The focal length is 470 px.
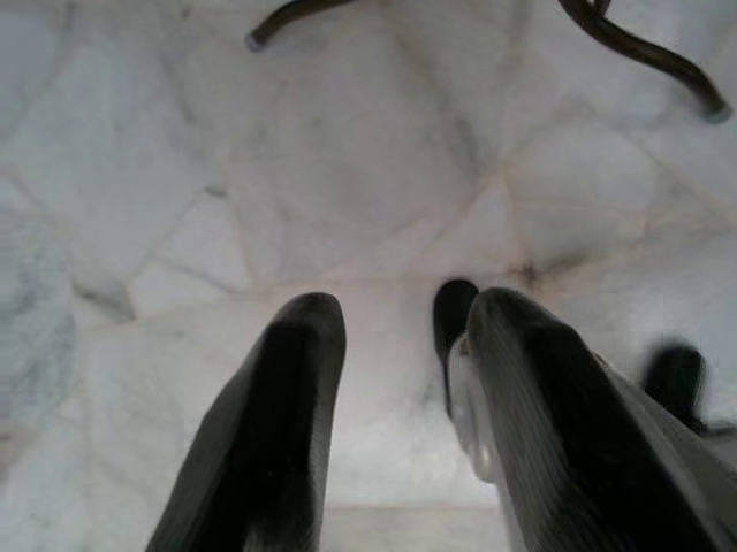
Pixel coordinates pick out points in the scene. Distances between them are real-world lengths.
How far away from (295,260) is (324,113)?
219 mm

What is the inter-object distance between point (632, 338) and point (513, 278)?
0.576 ft

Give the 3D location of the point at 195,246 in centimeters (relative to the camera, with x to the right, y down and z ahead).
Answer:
(-26.4, -4.4, 68.9)

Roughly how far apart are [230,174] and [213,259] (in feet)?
0.424

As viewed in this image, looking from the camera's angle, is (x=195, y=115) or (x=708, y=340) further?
(x=195, y=115)

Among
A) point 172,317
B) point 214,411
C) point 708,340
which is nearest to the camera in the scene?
point 214,411

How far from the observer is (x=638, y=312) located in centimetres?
61.2

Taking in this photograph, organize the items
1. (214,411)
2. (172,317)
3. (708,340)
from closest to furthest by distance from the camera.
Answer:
(214,411) → (708,340) → (172,317)

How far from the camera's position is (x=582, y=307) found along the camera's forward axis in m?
0.620

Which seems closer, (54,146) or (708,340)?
(708,340)

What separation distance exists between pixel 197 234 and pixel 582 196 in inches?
21.75

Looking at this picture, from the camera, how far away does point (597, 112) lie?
62.1 cm

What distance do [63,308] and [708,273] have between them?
938mm

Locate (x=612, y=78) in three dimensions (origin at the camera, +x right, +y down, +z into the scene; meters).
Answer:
(0.325, -0.267, 0.618)

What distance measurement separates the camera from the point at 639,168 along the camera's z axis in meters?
0.616

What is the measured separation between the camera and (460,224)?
0.642 meters

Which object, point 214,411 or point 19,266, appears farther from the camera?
point 19,266

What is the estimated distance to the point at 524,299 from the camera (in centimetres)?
8.9

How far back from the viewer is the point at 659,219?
61.1 centimetres

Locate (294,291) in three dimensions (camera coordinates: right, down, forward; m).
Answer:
(-0.112, 0.023, 0.668)

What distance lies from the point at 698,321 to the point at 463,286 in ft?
1.017

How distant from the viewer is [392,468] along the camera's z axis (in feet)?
2.126

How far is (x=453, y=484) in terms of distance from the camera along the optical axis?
637 mm
